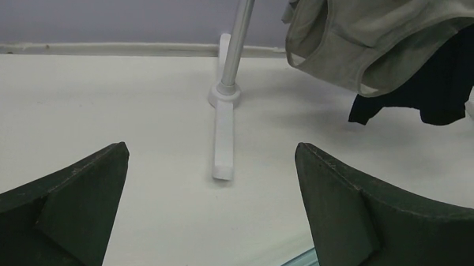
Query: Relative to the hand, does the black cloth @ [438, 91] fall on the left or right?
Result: right
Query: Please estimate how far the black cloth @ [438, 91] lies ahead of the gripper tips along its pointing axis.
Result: 21.4 centimetres
